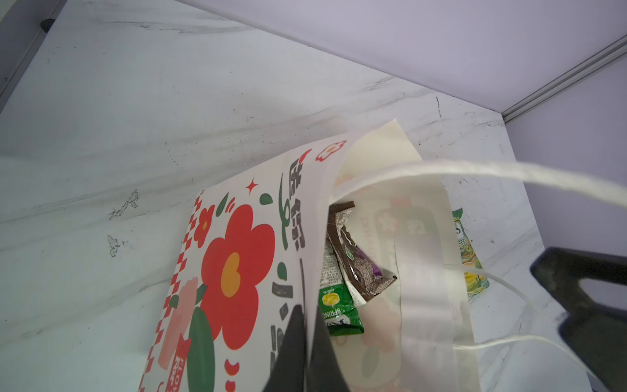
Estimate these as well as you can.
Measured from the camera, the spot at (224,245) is 176 millimeters away.
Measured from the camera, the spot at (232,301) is 136 millimeters away.
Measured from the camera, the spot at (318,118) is 474 millimeters away.
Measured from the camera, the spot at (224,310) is 139 millimeters away.
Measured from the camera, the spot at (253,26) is 513 millimeters away.
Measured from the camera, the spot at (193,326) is 164 millimeters away.
